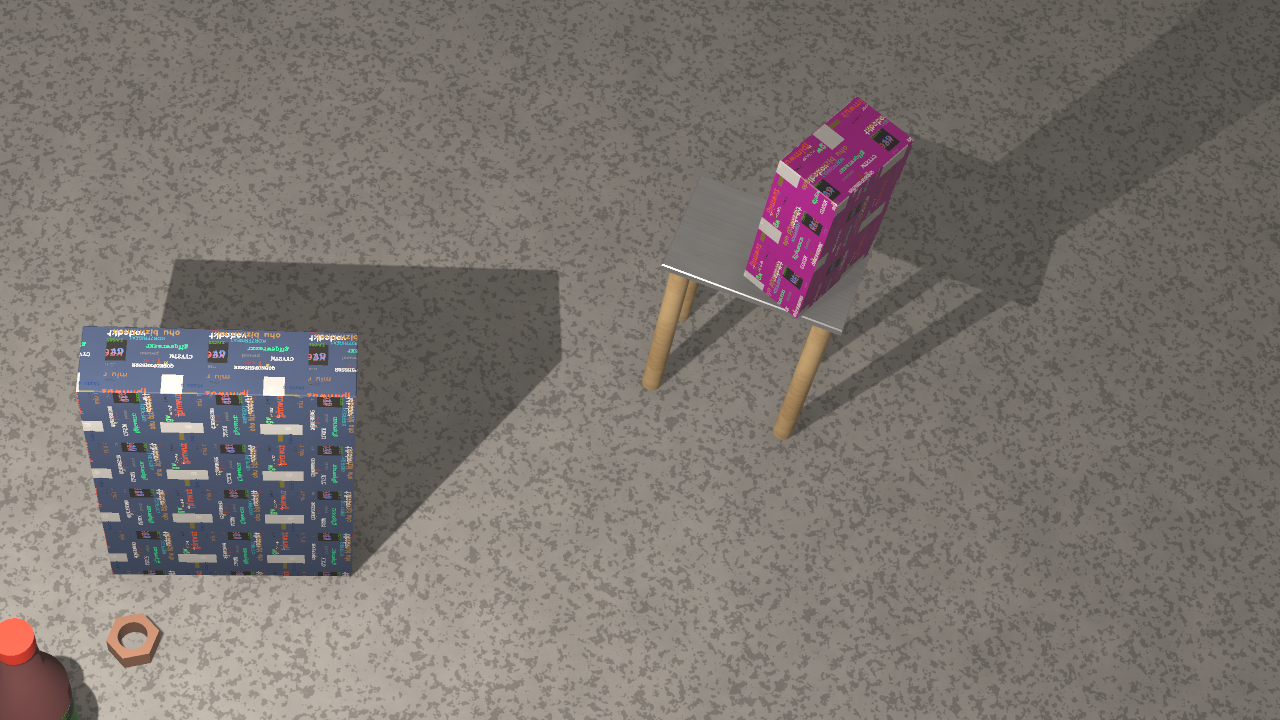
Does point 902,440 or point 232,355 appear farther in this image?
point 902,440

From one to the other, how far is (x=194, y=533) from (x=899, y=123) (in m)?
0.90

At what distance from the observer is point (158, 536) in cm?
168.9

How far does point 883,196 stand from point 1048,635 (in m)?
0.45

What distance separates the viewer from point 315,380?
4.974 ft

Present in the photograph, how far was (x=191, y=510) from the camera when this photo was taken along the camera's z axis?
5.424 ft

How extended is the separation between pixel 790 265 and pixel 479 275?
15.52 inches

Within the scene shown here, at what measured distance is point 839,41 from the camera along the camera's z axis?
2.19 m

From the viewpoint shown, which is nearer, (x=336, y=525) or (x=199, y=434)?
(x=199, y=434)

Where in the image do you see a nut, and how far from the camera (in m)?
[126, 628], 1.709 m

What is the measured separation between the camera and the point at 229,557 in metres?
1.73

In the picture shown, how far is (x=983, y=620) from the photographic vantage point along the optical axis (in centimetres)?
183.8

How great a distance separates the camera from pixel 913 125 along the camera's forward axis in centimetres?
214.5

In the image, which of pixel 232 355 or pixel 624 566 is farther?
pixel 624 566

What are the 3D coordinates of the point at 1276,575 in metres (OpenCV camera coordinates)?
(0.610, 0.206, 1.906)

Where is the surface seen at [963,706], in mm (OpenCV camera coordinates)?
(291, 312, 1789)

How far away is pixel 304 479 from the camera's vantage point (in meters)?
1.62

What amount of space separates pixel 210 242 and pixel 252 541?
370mm
